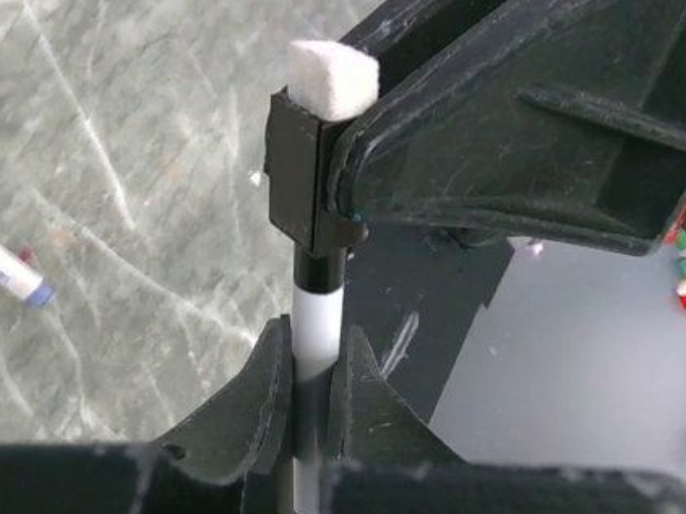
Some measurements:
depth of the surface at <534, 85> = 10.0 cm
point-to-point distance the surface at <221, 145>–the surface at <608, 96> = 27.2 cm
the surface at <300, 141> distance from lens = 9.0 cm
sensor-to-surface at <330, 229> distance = 9.6 cm
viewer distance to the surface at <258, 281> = 35.8 cm
